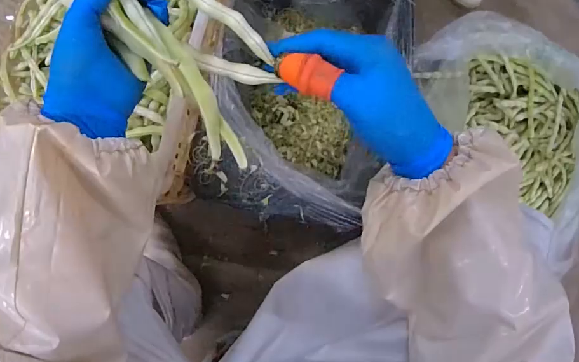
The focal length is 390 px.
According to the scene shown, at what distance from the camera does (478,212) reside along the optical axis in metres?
0.252

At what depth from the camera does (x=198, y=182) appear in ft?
1.668

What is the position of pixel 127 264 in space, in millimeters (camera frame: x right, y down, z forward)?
(-129, 69, 292)

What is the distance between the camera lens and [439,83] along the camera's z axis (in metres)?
0.669

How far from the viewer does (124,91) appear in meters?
0.236

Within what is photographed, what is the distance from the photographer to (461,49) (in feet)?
2.086

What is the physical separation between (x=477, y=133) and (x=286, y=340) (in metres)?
0.293

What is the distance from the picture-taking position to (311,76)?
257 millimetres

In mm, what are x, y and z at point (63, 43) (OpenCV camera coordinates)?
(-142, -89, 207)

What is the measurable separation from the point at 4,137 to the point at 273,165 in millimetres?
367

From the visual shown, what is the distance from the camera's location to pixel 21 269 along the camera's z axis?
0.653 feet

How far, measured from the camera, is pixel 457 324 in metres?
0.270

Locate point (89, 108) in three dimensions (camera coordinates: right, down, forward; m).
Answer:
(-0.125, -0.046, 0.220)

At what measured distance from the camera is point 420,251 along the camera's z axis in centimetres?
29.3

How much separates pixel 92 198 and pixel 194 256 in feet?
1.663

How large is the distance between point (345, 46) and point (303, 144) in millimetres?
393
